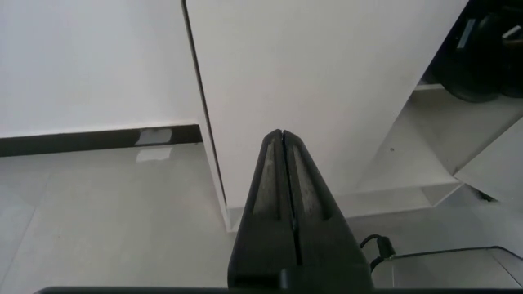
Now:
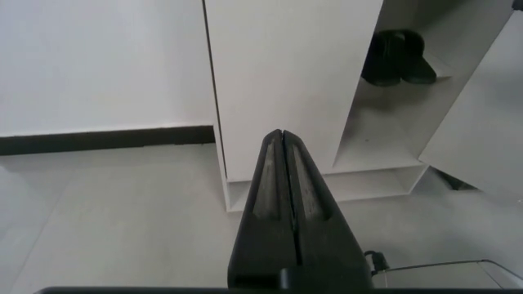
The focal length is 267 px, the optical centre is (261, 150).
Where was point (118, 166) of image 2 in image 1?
[102, 172]
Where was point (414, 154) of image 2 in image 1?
[449, 169]
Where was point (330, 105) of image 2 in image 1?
[360, 128]
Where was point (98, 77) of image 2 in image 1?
[66, 73]
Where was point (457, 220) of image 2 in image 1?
[487, 239]
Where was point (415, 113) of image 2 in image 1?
[454, 120]
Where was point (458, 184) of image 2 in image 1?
[488, 194]
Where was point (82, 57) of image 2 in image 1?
[42, 49]
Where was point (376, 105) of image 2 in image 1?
hidden
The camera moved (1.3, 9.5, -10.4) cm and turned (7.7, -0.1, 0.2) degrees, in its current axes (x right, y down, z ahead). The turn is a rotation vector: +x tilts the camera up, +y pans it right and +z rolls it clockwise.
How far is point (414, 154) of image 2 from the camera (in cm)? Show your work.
Match in image 1: (449, 169)
Lens distortion: small
Corrected for the turn = (449, 169) rotated by (-7.7, 0.1, -0.2) degrees = (453, 205)
Parallax in y = 205 - 154 = 51 px
Pixels from centre = 205 - 150 = 55 px
Depth = (focal length · move down - pixels from centre · move ahead) / parallax = (267 · 9.5 - 55 · (-10.4)) / 51 = (2536.5 - (-572)) / 51 = 3108.5 / 51 = 61.0 cm
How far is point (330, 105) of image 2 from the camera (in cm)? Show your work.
Match in image 1: (360, 128)
Lens distortion: small
Corrected for the turn = (360, 128) rotated by (-7.7, 0.1, -0.2) degrees = (360, 164)
Parallax in y = 164 - 105 = 59 px
Pixels from centre = 164 - 150 = 14 px
Depth = (focal length · move down - pixels from centre · move ahead) / parallax = (267 · 9.5 - 14 · (-10.4)) / 59 = (2536.5 - (-145.6)) / 59 = 2682.1 / 59 = 45.5 cm
